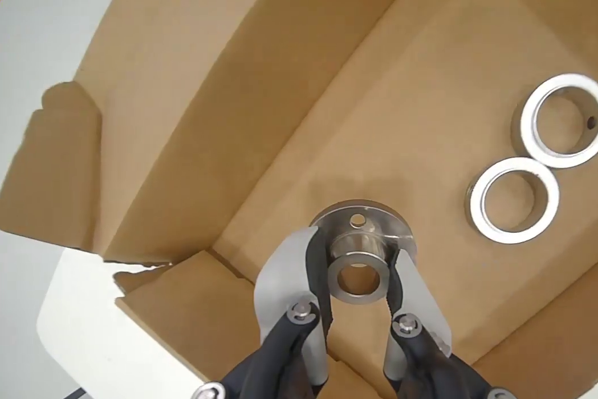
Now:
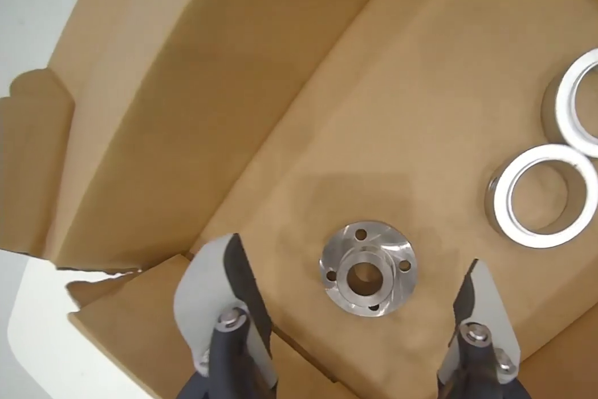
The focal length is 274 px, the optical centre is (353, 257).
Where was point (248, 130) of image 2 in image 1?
[265, 145]
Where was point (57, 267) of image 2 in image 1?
[104, 260]
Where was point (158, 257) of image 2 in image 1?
[186, 252]
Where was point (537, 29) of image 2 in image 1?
[507, 59]
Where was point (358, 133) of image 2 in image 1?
[357, 147]
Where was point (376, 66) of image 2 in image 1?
[372, 91]
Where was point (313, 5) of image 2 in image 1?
[320, 45]
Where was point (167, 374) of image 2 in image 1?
[199, 348]
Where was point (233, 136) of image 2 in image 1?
[253, 151]
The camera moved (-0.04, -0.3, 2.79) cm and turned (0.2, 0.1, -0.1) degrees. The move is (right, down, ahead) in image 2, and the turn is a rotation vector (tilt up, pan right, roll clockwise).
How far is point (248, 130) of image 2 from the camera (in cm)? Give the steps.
Same point in image 1: (265, 145)
Lens distortion: small
Without the rotation = (265, 145) rotated by (-0.2, -0.1, 0.1) degrees = (265, 146)
Parallax in x = 265 - 248 = 17 px
Pixels from centre = 265 - 353 = -88 px
Depth = (focal length * move right - pixels from centre * move ahead) / parallax = (274 * (-0.04) - (-88) * 2.79) / 17 = (-10.96 - (-245.52)) / 17 = 234.56 / 17 = 13.8 cm
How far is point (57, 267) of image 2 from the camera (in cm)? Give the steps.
Same point in image 1: (104, 260)
Lens distortion: too large to triangulate
Estimated depth: about 12.1 cm
